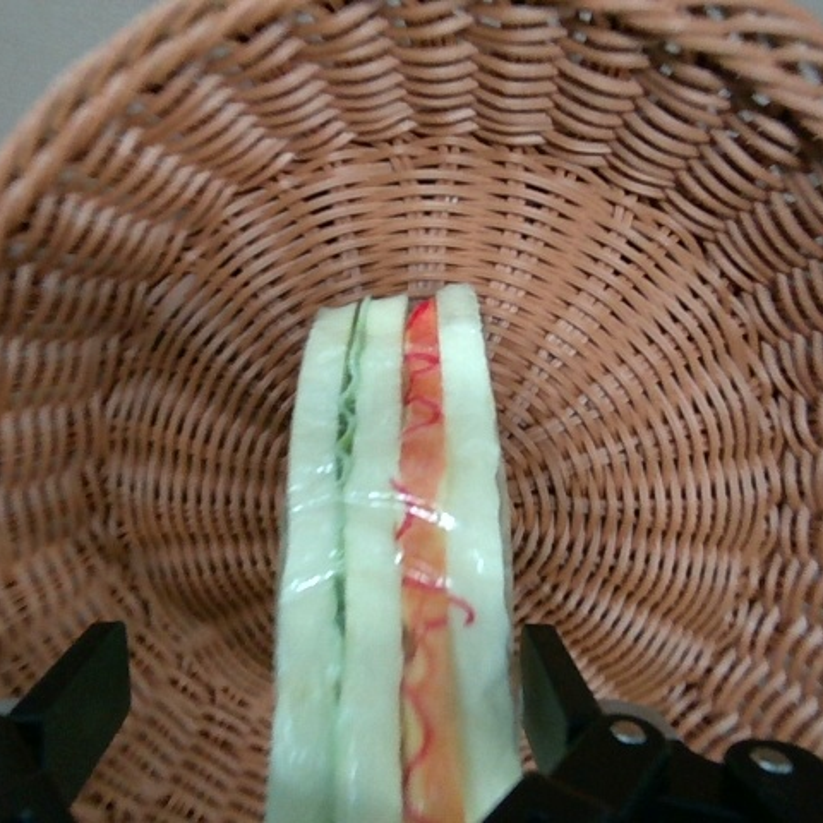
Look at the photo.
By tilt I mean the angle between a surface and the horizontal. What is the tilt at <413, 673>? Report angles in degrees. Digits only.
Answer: 27
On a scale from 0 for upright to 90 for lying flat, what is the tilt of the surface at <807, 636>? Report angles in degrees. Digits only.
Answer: 41
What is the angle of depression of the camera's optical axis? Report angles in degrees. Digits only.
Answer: 78
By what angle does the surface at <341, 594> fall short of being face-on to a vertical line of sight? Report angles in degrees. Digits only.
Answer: 33
